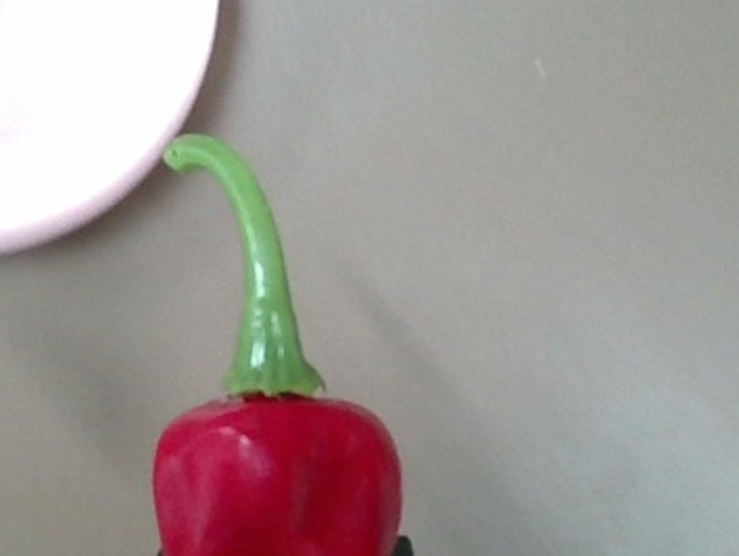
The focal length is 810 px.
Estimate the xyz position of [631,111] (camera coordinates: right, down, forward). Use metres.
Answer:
(0.100, -0.064, 0.317)

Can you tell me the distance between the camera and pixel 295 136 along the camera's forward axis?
1.032ft

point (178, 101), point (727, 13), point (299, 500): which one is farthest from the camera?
point (727, 13)

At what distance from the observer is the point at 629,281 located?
0.324 meters

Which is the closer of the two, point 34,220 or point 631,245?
point 34,220

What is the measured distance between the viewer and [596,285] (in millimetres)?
324

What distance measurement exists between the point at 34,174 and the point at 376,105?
0.437 feet

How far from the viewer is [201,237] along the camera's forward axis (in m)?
0.318

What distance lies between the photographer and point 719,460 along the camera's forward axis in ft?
1.095

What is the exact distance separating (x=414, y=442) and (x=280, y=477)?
211mm

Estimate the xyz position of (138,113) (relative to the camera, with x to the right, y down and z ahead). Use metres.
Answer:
(-0.086, -0.061, 0.299)

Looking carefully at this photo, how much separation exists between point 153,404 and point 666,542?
0.723 feet

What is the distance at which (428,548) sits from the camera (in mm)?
335

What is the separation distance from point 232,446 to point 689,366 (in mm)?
253

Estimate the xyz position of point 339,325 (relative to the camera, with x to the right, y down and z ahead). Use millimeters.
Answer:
(-12, 19, 323)

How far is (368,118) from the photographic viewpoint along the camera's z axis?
1.032 ft

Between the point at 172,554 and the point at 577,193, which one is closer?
the point at 172,554

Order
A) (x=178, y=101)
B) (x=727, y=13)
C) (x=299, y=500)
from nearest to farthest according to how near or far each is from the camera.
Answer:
(x=299, y=500) → (x=178, y=101) → (x=727, y=13)

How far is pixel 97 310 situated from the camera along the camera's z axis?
1.050 ft

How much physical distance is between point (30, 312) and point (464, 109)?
0.190 meters

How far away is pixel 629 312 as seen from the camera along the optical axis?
12.83 inches

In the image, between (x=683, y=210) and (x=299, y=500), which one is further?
(x=683, y=210)

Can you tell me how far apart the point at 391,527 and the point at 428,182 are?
20.1 centimetres
